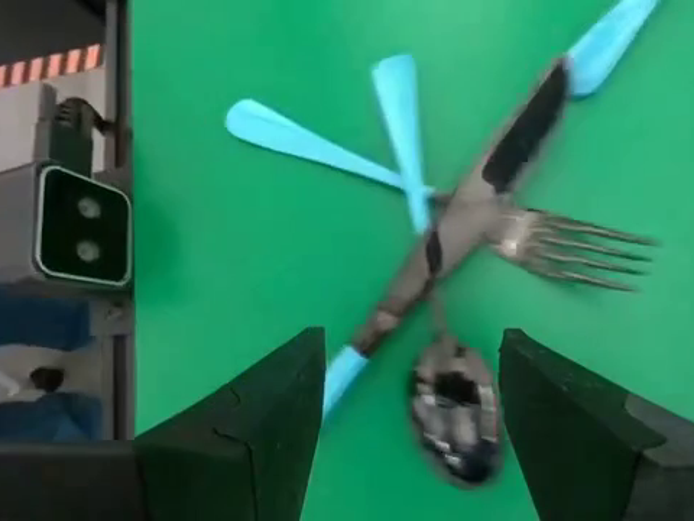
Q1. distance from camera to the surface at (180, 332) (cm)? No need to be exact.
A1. 20 centimeters

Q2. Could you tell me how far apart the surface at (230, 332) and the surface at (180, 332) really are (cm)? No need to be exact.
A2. 2 centimeters

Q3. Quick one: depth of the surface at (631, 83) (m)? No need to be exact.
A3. 0.17 meters

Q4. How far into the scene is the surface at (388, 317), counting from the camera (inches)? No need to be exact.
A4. 7 inches

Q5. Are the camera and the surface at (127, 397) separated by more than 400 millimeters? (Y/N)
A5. N

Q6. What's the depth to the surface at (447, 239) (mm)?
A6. 169 millimeters

